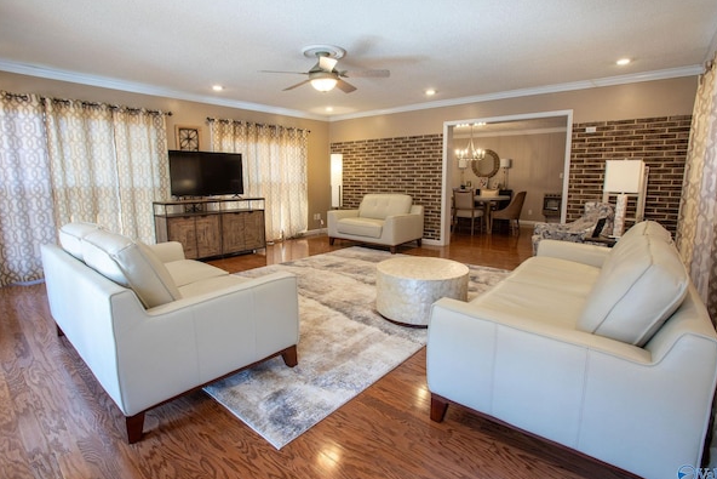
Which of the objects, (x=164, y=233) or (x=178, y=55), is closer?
(x=178, y=55)

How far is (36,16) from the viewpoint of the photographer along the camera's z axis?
2.59m

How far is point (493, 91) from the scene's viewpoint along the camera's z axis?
4969 millimetres

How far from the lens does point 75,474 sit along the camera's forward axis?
4.77 feet

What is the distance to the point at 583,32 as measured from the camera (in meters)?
2.85

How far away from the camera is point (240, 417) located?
5.79ft

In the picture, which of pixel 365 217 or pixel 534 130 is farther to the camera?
pixel 534 130

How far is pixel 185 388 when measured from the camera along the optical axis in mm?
1743

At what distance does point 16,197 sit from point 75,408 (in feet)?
10.7

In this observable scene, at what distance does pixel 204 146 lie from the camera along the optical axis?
5407 mm

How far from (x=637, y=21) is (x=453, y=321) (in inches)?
113

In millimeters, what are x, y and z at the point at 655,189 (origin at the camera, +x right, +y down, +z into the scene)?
(3541, -594, 4165)

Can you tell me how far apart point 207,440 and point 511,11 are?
10.5ft

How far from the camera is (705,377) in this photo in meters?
1.09

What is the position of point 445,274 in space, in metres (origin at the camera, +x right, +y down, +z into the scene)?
(0.69, 0.28, 2.83)

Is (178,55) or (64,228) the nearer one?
(64,228)

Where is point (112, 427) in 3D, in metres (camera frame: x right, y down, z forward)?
(-1.17, 0.89, 1.72)

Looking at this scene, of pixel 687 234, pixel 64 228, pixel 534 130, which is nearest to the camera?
pixel 64 228

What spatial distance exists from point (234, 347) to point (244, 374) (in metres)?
0.36

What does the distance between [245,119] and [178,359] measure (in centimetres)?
501

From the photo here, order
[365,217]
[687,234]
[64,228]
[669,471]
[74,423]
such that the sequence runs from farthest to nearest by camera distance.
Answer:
[365,217] > [687,234] > [64,228] > [74,423] > [669,471]

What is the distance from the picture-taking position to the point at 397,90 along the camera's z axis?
4875mm

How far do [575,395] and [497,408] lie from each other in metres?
0.32
